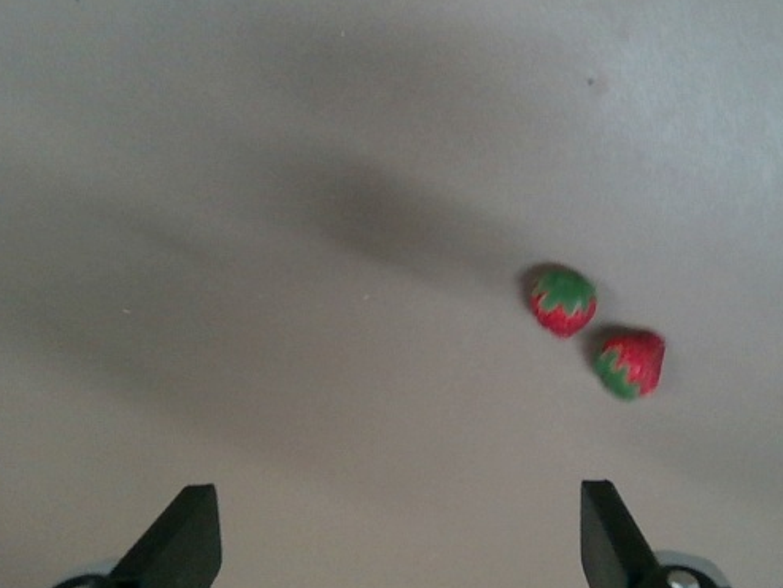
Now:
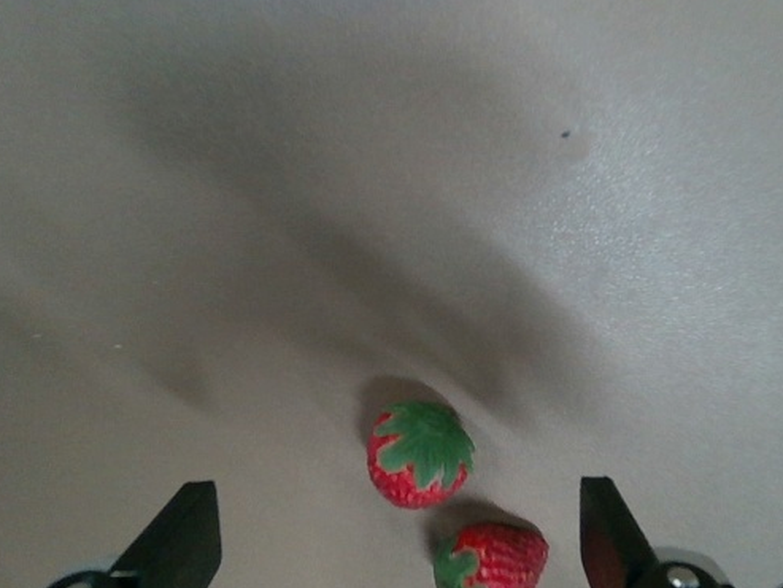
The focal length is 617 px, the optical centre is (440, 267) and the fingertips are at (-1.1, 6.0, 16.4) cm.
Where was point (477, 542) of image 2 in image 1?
[615, 342]
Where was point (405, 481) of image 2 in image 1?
[559, 314]
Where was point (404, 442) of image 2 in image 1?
[552, 293]
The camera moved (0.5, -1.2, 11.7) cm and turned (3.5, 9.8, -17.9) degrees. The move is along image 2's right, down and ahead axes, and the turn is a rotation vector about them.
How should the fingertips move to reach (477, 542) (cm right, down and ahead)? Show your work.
Same point in image 1: (615, 342)
Lens distortion: small
With the camera's turn undone = (615, 342) rotated by (-3.5, -9.8, 17.9) degrees = (472, 411)
Disparity in y = 411 - 542 = -131 px
Pixels from centre = 411 - 267 = 144 px
Depth = (focal length * move down - pixels from centre * move ahead) / disparity = (617 * (-1.2) - 144 * 11.7) / (-131) = (-740.4 - 1684.8) / (-131) = -2425.2 / (-131) = 18.5 cm
Right of the camera = (x - centre x) * depth / focal length = (477 - 440) * 18.5 / 617 = 1.1 cm
Down from the camera = (y - centre y) * depth / focal length = (542 - 267) * 18.5 / 617 = 8.2 cm
Offset = (right, down, depth) - fingertips = (1.1, 8.2, 18.5) - (-1.1, 6.0, 16.4) = (2.2, 2.2, 2.1) cm
Between the fingers? no
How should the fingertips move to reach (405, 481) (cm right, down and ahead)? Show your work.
Same point in image 1: (559, 314)
Lens distortion: small
With the camera's turn undone = (559, 314) rotated by (-3.5, -9.8, 17.9) degrees = (428, 368)
Disparity in y = 368 - 481 = -113 px
Pixels from centre = 368 - 267 = 101 px
Depth = (focal length * move down - pixels from centre * move ahead) / disparity = (617 * (-1.2) - 101 * 11.7) / (-113) = (-740.4 - 1181.7) / (-113) = -1922.1 / (-113) = 17.0 cm
Right of the camera = (x - centre x) * depth / focal length = (405 - 440) * 17.0 / 617 = -1.0 cm
Down from the camera = (y - centre y) * depth / focal length = (481 - 267) * 17.0 / 617 = 5.9 cm
Offset = (right, down, depth) - fingertips = (-1.0, 5.9, 17.0) - (-1.1, 6.0, 16.4) = (0.1, -0.1, 0.6) cm
Between the fingers? maybe
